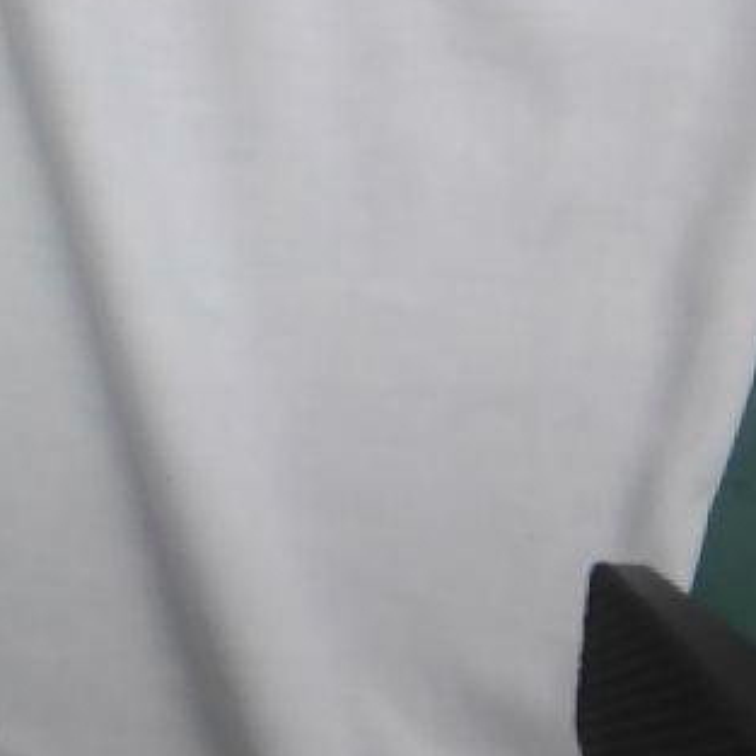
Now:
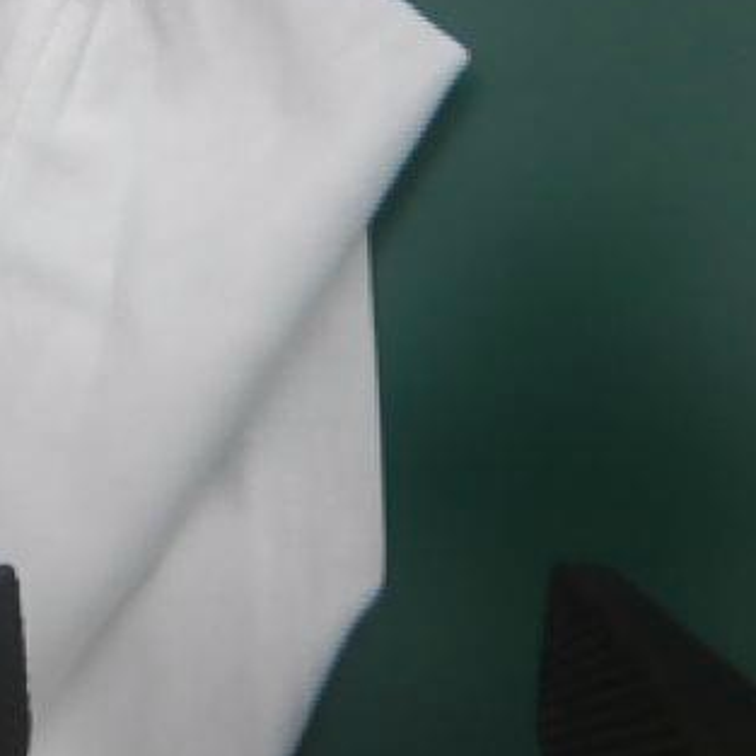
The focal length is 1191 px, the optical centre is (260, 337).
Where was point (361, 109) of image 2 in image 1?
out of view
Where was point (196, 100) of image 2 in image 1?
out of view
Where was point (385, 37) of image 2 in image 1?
out of view
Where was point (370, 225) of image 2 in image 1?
out of view
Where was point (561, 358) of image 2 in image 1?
out of view
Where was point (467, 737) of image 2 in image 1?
out of view
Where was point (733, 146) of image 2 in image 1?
out of view
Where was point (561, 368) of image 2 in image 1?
out of view
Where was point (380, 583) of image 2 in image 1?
out of view
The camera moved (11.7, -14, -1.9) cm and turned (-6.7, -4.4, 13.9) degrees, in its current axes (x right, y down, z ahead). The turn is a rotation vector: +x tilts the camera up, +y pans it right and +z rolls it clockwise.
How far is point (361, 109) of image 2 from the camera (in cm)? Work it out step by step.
Match in image 1: out of view, so can't triangulate
Estimated depth ≈ 20.2 cm
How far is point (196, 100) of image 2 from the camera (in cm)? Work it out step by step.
Match in image 1: out of view, so can't triangulate
Estimated depth ≈ 20.9 cm
